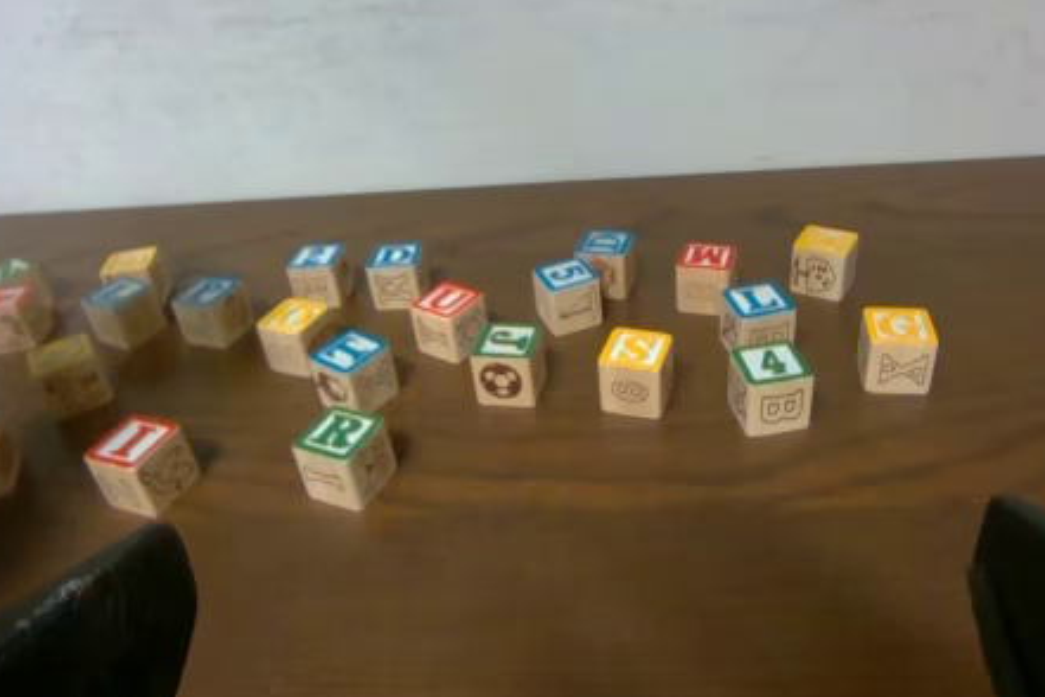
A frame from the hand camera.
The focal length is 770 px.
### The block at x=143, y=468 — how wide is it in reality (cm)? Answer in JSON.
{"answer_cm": 4}

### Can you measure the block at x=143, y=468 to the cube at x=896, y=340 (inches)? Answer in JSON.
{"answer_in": 13}

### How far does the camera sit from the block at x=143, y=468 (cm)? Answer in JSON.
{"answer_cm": 33}

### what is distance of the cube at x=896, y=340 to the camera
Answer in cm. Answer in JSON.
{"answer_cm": 36}

